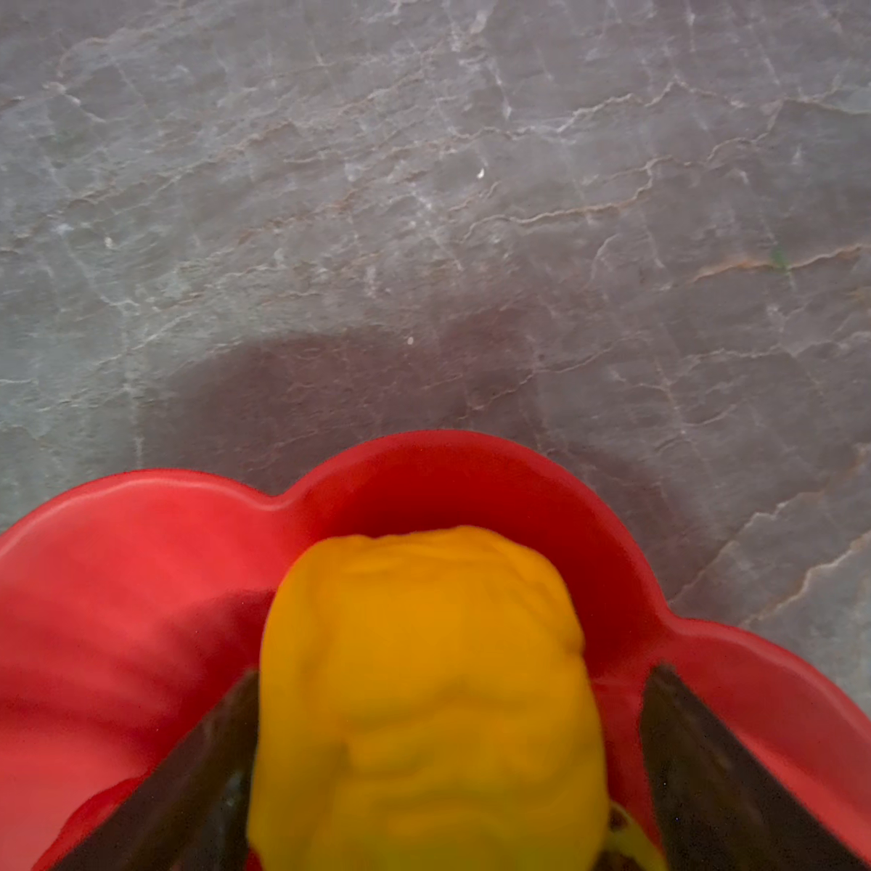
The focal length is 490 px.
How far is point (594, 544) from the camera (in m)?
0.108
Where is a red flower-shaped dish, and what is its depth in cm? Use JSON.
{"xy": [96, 630], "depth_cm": 12.0}
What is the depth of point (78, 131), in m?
0.177
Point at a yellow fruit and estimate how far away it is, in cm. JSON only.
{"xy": [430, 757], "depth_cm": 8.0}
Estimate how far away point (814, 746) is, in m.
0.102
